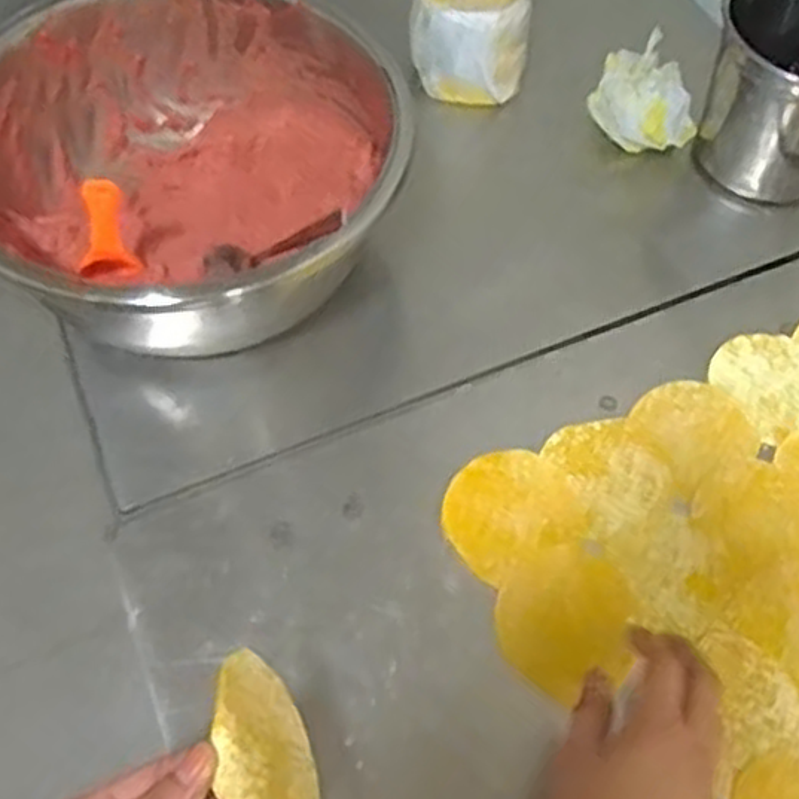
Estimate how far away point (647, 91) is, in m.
0.763
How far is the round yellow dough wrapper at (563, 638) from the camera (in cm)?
56.7
